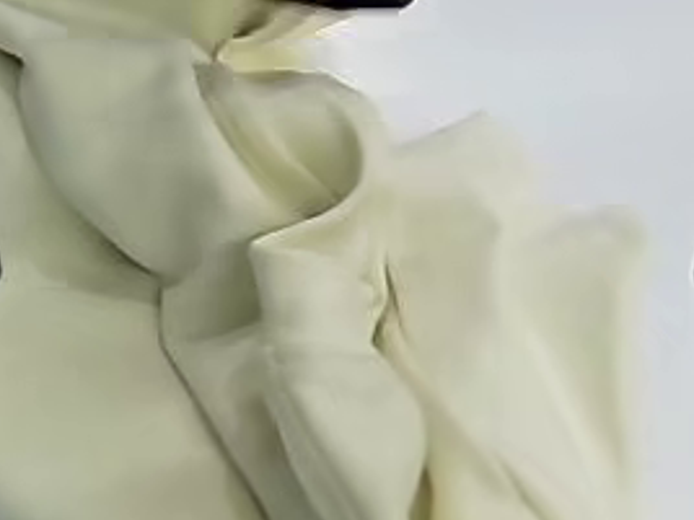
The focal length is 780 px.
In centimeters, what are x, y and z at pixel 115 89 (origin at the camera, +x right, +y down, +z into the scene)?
(-5.0, -3.7, 16.8)

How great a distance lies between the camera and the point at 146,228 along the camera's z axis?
0.17 m

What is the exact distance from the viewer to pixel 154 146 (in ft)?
0.55

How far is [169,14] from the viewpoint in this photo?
176mm

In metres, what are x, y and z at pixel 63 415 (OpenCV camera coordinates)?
(-0.056, 0.030, 0.158)

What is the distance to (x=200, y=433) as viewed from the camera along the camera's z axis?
162 mm

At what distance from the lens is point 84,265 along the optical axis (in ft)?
0.57

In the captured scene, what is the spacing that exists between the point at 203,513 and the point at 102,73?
93 mm

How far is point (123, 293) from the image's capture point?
17.4 centimetres

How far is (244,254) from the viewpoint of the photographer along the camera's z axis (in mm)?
165

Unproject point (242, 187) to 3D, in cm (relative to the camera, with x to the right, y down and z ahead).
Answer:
(-2.2, -1.6, 16.8)

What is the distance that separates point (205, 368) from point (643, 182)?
6.40 inches

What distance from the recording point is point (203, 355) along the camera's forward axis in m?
0.16

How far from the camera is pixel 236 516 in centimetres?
15.6

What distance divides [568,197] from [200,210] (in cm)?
12.4

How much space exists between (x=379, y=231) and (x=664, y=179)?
133mm
